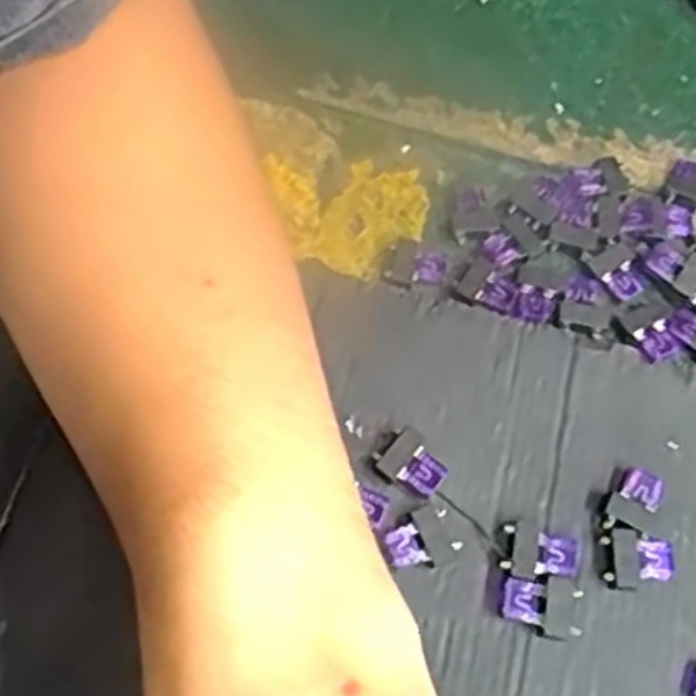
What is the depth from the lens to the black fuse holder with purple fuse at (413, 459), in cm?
27.2
